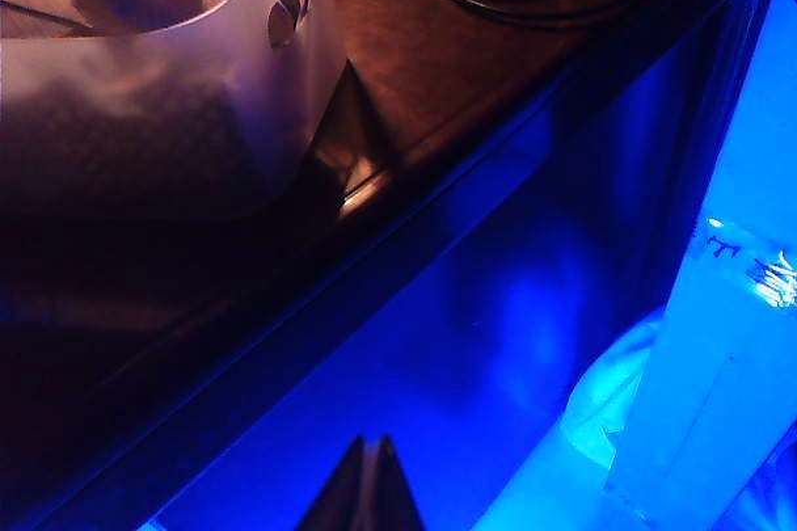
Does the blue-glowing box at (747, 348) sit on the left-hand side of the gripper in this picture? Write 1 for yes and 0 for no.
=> 0
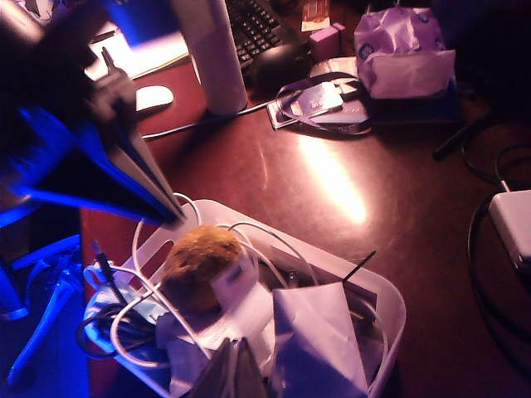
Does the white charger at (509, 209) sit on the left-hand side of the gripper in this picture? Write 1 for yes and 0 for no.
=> 0
